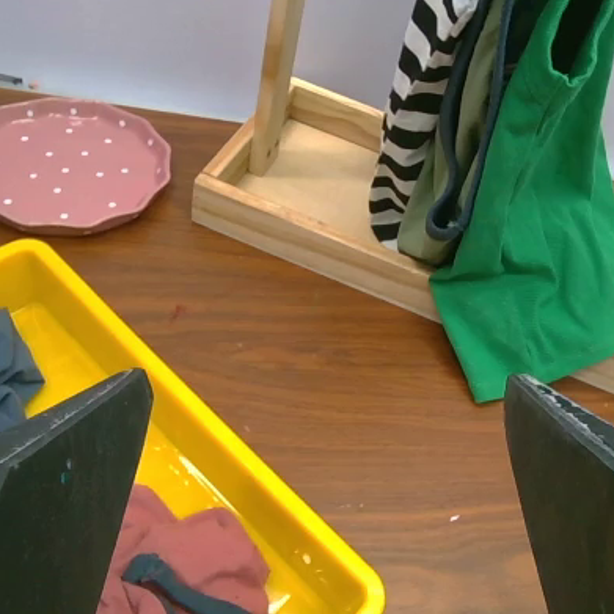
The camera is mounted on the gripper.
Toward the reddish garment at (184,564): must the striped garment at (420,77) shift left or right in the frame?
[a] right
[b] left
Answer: [b]
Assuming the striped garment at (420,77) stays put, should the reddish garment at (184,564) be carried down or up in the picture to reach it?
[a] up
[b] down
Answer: [a]
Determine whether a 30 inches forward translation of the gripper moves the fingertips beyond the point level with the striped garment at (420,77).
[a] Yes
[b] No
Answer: [a]
